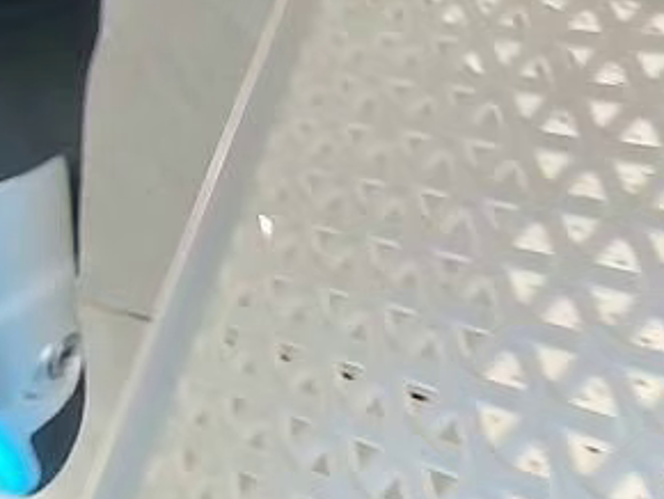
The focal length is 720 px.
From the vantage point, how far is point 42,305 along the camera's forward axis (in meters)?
0.077

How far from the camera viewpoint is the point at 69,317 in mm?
83

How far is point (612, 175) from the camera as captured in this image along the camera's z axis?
20.3 centimetres

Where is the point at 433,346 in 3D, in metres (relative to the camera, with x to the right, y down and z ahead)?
(0.029, 0.027, 0.209)

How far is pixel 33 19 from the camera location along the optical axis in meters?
0.054

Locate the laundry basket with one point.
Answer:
[530, 282]

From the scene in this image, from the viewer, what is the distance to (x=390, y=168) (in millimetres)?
237

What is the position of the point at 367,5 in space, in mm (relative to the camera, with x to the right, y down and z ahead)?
(14, -93, 269)

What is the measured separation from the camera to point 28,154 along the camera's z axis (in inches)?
2.49

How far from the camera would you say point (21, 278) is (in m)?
0.073

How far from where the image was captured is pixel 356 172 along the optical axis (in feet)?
0.794
